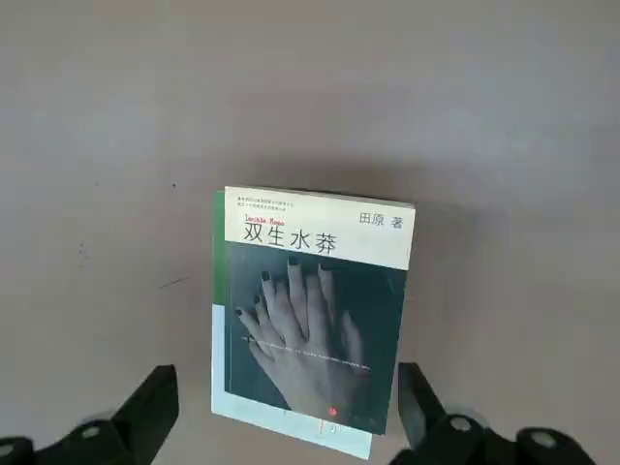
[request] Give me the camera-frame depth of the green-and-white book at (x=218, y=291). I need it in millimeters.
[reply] 369 mm
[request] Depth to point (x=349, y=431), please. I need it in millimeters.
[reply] 360 mm
